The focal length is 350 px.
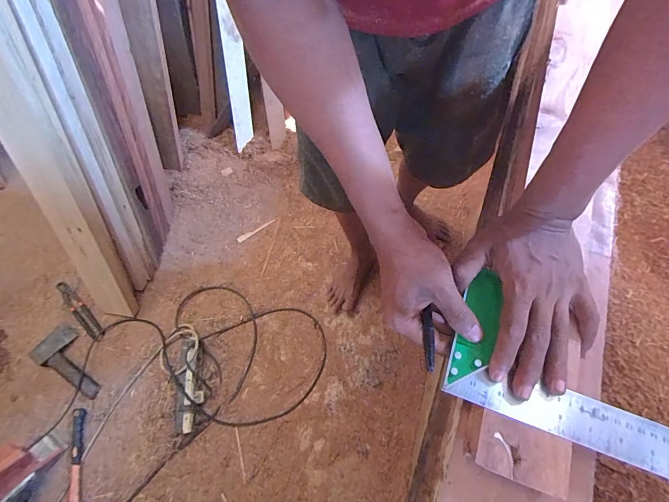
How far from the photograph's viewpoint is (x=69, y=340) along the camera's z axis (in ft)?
3.584

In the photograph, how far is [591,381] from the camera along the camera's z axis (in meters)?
0.338

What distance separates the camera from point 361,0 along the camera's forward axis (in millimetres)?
377

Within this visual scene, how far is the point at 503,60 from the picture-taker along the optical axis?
503mm

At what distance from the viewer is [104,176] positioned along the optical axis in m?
0.888

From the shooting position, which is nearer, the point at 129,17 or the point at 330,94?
the point at 330,94

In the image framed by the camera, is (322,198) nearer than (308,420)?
Yes

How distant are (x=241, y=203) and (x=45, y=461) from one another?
2.964 feet

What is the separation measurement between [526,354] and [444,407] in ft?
0.422

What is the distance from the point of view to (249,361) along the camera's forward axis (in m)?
1.047

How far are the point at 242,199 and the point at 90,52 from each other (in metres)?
0.586

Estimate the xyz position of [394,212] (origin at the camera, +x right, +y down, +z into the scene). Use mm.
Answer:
(53, -34, 314)

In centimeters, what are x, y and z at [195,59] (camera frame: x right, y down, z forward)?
(-47.9, -66.2, 122.7)

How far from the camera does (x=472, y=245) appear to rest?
0.338 metres

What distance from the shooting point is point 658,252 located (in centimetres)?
71.9

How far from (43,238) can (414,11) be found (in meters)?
1.459

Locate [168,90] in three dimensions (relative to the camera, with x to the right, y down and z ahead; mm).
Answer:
(-536, -519, 1146)

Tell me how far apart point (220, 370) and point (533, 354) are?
92.2 cm

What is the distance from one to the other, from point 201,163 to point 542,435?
51.72 inches

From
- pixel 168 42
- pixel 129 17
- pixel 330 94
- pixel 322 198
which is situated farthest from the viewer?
pixel 168 42

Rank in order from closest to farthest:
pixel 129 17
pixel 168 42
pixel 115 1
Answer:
pixel 115 1 < pixel 129 17 < pixel 168 42

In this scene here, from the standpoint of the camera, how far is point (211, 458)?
0.944m
